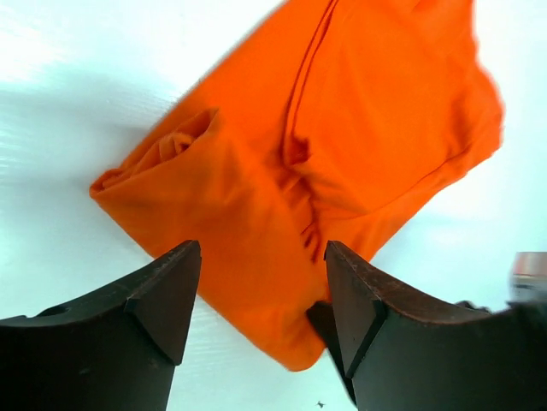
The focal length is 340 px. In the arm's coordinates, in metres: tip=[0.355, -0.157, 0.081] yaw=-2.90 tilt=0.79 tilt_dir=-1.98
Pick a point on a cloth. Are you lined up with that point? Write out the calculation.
Cloth: pixel (261, 256)
Spot straight below the gripper: (216, 210)
Offset right in the image: about 0.027 m
Offset up in the image: about -0.034 m
Image right, in the arm's axes = (cos(yaw), sin(yaw)) = (cos(-2.90), sin(-2.90)) = (-0.971, -0.239)
Image up, in the arm's axes = (-sin(yaw), cos(yaw)) = (0.239, -0.971)
Move = offset right * image right + offset up * image up = 0.027 * (-0.971, -0.239) + (-0.034) * (0.239, -0.971) = (-0.034, 0.027) m
Target = tip + move = (0.355, -0.157) + (-0.034, 0.027) = (0.321, -0.130) m
Distance to move = sqrt((-0.034)^2 + 0.027^2) = 0.043 m
Lined up (within 0.02 m)? 0.043 >= 0.02, so no
